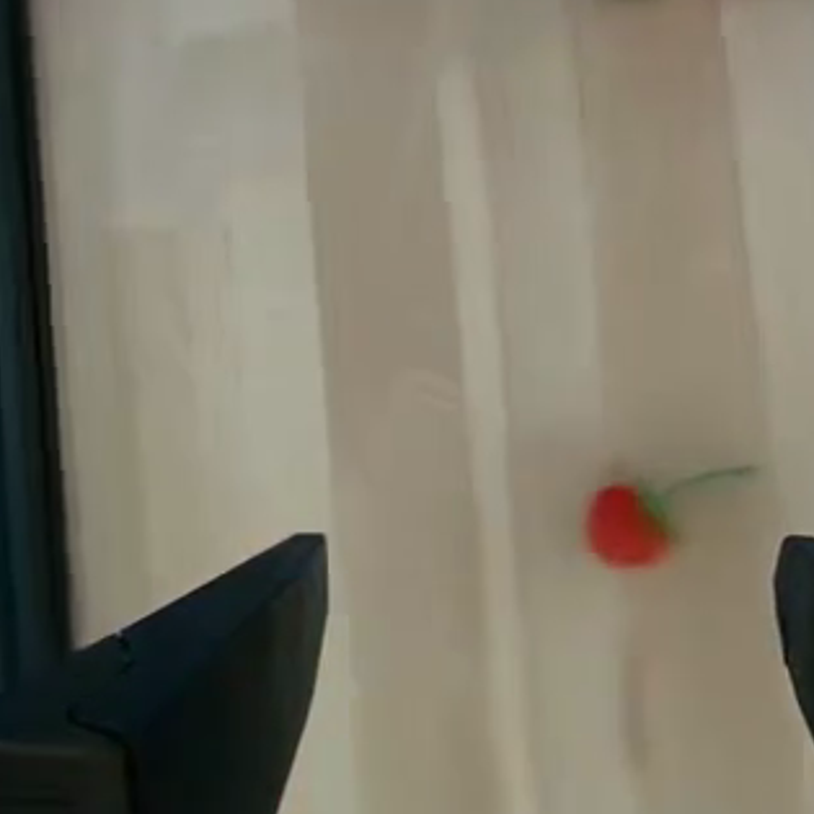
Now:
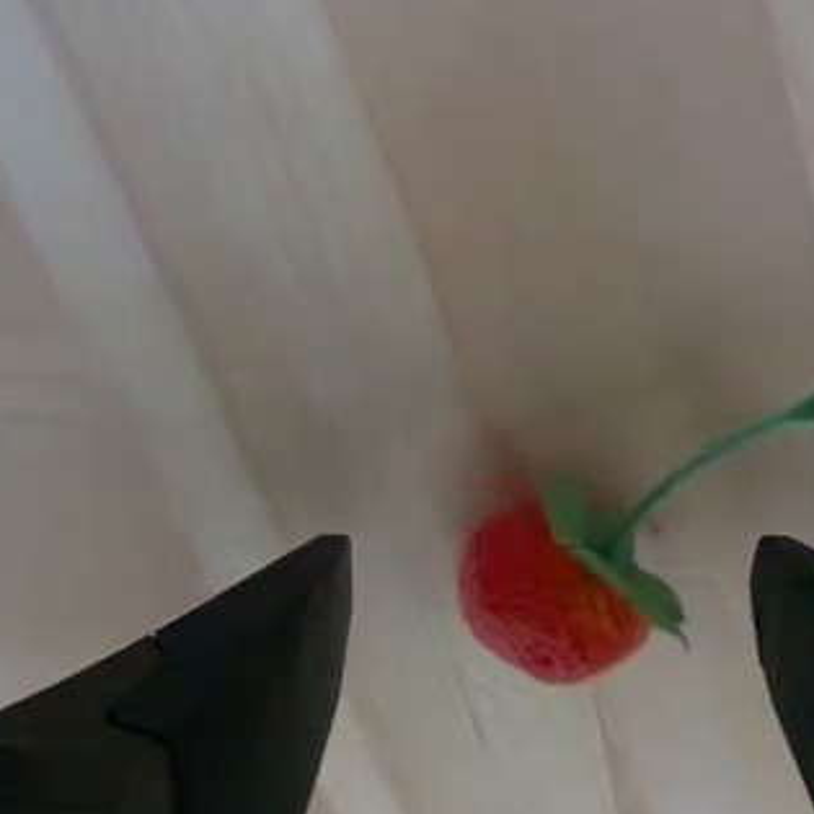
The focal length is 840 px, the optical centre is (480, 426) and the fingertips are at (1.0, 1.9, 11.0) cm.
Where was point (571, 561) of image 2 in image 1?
[644, 512]
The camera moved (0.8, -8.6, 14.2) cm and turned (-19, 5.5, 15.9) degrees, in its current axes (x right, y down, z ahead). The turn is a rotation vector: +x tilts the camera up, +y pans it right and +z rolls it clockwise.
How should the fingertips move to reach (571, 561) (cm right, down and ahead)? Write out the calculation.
In image 1: (644, 512)
Lens distortion: small
Without the rotation = (644, 512) rotated by (19, -5.5, -15.9) degrees = (544, 195)
Parallax in y = 195 - 561 = -366 px
Pixels from centre = 195 - 426 = -231 px
Depth = (focal length * move down - pixels from centre * move ahead) / parallax = (840 * (-8.6) - (-231) * 14.2) / (-366) = (-7224 - (-3280.2)) / (-366) = -3943.8 / (-366) = 10.8 cm
Right of the camera = (x - centre x) * depth / focal length = (571 - 480) * 10.8 / 840 = 1.2 cm
Down from the camera = (y - centre y) * depth / focal length = (561 - 426) * 10.8 / 840 = 1.7 cm
Offset = (right, down, depth) - fingertips = (1.2, 1.7, 10.8) - (1.0, 1.9, 11.0) = (0.2, -0.2, -0.2) cm
Would the fingertips close on that exact spot? yes
